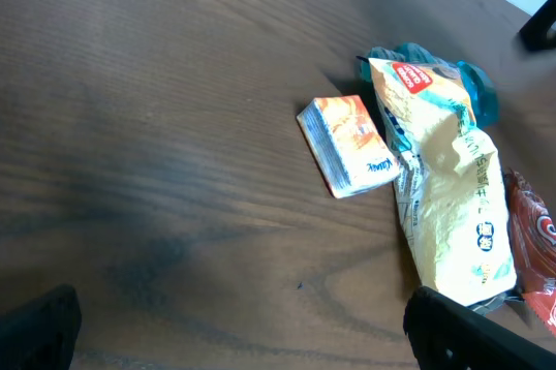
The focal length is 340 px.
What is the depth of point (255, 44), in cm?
27.6
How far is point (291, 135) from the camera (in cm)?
25.2
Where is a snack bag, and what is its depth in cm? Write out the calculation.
Pixel: (448, 185)
Endpoints: (425, 64), (471, 303)
Apparent size = sqrt((471 - 425)^2 + (303 - 64)^2) = 243 px
Actual size: about 17.5 cm
Distance from the camera = focal length * actual size / apparent size = 340 * 17.5 / 243 = 24.5 cm
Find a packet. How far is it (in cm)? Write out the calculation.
Pixel: (358, 163)
Endpoints: (327, 98), (370, 188)
Apparent size = sqrt((370 - 327)^2 + (188 - 98)^2) = 100 px
Actual size: about 7.2 cm
Distance from the camera = focal length * actual size / apparent size = 340 * 7.2 / 100 = 24.5 cm
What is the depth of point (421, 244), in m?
0.241
